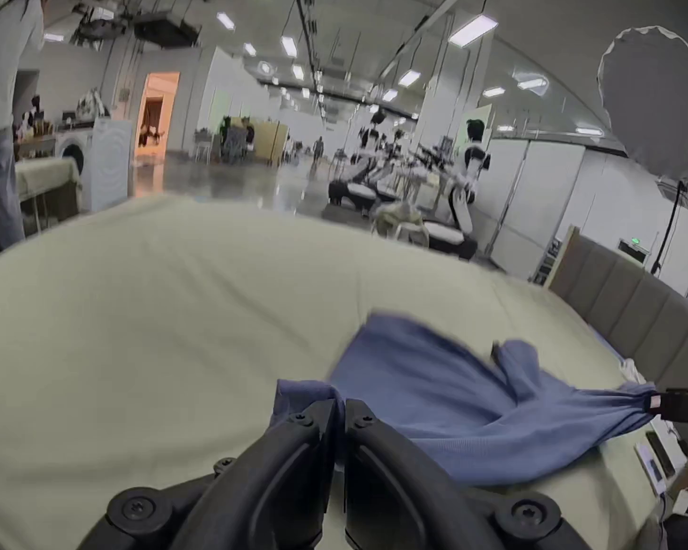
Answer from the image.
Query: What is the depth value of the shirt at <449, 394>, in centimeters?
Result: 31.4 centimeters
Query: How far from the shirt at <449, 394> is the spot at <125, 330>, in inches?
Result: 16.9 inches
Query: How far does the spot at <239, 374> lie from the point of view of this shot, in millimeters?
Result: 270 millimeters
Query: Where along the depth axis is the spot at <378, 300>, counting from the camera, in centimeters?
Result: 52.0 centimeters
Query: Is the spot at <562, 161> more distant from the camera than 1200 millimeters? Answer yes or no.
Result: Yes
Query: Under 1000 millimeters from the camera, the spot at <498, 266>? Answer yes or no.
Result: No
